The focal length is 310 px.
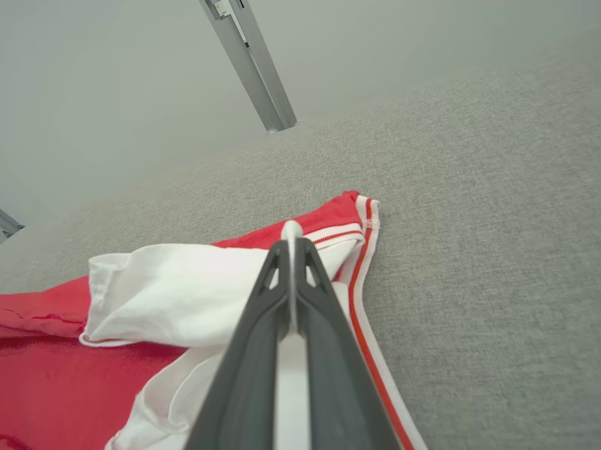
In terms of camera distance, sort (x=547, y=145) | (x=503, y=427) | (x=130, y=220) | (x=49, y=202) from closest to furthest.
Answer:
(x=503, y=427), (x=547, y=145), (x=130, y=220), (x=49, y=202)

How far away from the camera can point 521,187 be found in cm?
18.0

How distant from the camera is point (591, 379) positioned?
0.374 feet

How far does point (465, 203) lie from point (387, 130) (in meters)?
0.112

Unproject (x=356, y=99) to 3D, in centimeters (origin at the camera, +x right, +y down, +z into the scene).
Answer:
(11.1, -24.7, 61.4)

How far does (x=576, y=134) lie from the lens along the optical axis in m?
0.193

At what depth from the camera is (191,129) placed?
2.285ft

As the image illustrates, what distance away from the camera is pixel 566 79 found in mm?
237

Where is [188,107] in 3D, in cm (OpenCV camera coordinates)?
(-24.2, -25.8, 65.9)

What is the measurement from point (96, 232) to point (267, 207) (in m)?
0.237

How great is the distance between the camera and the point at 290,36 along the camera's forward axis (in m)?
0.542

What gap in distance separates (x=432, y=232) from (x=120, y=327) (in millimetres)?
169

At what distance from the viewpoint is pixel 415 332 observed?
14.7cm

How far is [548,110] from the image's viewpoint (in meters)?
0.217

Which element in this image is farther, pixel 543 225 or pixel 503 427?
pixel 543 225

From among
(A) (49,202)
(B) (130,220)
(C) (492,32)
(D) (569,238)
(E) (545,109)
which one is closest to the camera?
(D) (569,238)

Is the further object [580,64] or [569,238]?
[580,64]

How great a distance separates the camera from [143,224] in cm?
31.7

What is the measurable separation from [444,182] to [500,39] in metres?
0.483

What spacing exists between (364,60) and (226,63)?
0.259 m

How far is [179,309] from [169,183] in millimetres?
279

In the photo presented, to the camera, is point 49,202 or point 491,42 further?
point 49,202

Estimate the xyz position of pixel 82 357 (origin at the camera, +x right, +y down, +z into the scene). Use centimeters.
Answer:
(-15.0, 9.1, 20.2)
